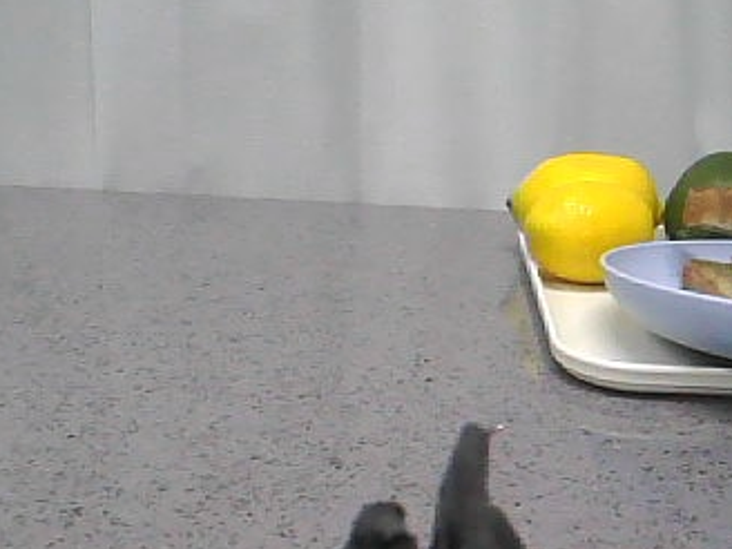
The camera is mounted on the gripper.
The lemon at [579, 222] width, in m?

0.069 meters.

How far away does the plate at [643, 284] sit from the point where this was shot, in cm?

44.9 centimeters.

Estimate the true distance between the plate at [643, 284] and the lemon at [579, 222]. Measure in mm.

138 millimeters.

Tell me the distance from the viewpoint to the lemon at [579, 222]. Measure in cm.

58.1 centimeters.

